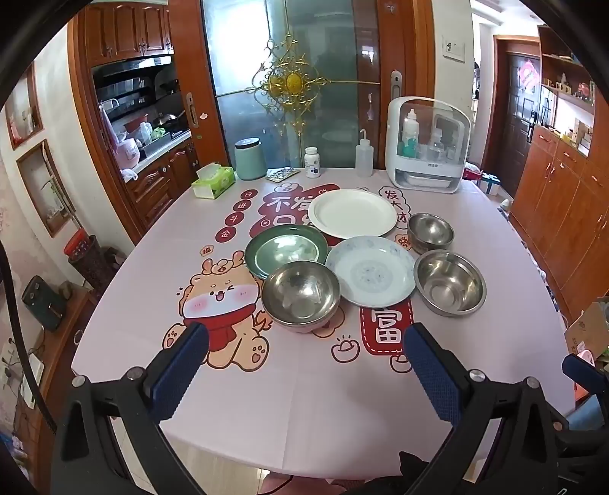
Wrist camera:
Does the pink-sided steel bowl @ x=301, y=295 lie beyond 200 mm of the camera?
Yes
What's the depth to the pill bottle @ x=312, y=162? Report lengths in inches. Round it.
It's 29 in away.
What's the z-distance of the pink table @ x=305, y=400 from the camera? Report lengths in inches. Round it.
It's 11 in away.
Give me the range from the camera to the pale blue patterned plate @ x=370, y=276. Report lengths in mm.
About 435 mm.
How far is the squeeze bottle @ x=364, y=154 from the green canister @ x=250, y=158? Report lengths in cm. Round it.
Around 38 cm.
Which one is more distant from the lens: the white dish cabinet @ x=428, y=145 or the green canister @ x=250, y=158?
It's the green canister.
